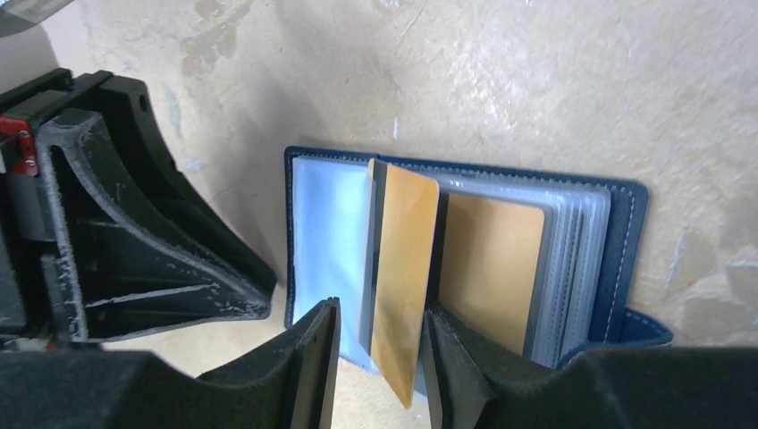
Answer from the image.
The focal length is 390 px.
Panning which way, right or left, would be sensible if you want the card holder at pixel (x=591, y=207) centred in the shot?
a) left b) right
b) right
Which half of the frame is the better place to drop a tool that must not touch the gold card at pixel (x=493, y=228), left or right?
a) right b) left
b) left
